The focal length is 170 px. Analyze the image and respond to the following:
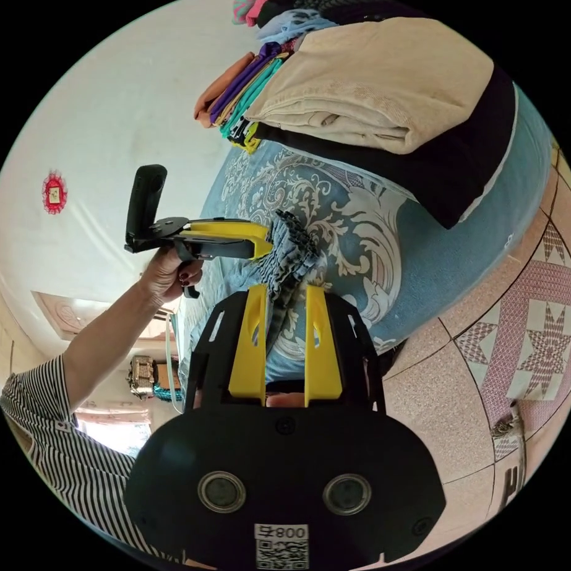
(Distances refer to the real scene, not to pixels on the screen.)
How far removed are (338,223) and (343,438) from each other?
9.61 inches

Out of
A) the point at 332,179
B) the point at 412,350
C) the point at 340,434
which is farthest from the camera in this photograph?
the point at 412,350

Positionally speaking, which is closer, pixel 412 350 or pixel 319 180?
pixel 319 180

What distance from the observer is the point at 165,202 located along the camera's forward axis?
0.883 meters

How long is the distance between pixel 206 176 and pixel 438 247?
1.141 metres

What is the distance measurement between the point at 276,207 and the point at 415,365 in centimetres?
83.2

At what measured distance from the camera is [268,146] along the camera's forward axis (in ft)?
1.421

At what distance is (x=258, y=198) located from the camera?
425 mm

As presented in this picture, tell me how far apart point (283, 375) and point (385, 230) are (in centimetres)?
27.2

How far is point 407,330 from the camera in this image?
0.600ft

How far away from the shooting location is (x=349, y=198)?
222 millimetres

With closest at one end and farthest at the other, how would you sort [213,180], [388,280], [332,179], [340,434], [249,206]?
[340,434]
[388,280]
[332,179]
[249,206]
[213,180]

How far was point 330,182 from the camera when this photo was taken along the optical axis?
24.7 centimetres

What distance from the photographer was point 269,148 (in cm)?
42.6

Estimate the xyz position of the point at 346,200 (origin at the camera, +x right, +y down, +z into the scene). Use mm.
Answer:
(88, -122, 224)

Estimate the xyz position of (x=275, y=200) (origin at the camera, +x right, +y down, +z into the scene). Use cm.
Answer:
(-2.3, -19.2, 36.5)

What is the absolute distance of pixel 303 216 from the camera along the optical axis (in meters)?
0.287

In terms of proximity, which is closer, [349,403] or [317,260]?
[349,403]

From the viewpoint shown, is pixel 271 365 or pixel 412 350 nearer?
pixel 271 365

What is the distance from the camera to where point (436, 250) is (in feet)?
0.450

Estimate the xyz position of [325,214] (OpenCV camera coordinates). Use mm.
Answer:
(61, -109, 251)

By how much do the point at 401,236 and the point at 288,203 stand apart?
22.9cm

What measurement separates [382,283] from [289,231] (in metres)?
0.138
